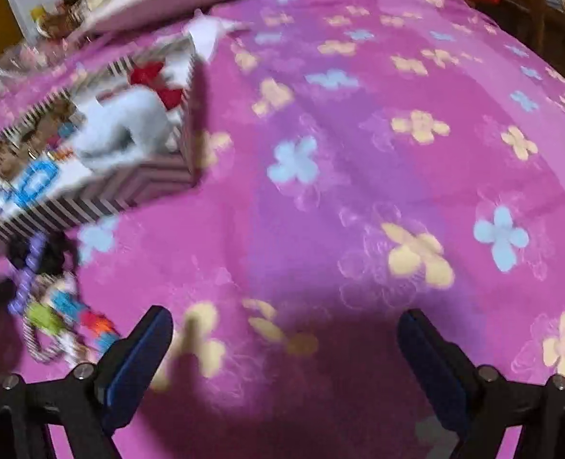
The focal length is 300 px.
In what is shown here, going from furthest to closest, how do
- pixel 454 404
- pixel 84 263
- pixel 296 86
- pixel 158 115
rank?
pixel 296 86, pixel 158 115, pixel 84 263, pixel 454 404

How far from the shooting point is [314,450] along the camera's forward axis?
0.303ft

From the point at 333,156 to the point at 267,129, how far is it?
63 mm

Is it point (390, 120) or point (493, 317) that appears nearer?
point (493, 317)

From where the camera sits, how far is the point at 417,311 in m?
0.098

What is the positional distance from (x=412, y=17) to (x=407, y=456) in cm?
51.5

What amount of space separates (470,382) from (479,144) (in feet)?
0.577

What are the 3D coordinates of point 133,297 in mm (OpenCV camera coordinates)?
(-80, 37, 140)

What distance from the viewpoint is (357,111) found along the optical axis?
0.201m

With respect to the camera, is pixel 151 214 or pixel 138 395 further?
pixel 151 214

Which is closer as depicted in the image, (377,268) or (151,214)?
(377,268)

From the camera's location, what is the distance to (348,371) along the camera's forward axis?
109 mm

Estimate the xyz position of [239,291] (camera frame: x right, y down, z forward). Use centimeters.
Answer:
(-2.0, 2.9, 13.5)

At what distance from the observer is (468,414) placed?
0.180ft

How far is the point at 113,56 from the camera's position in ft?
1.294

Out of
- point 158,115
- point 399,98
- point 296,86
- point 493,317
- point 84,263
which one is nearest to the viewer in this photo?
point 493,317

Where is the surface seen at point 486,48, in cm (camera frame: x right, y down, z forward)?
(28.6, -25.3, 27.6)

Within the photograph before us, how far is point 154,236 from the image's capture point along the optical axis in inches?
6.31

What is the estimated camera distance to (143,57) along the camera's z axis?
0.272m

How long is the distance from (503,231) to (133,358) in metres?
0.184

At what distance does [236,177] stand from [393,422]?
0.157 m

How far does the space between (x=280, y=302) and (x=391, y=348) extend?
54 mm

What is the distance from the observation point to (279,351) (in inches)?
4.63
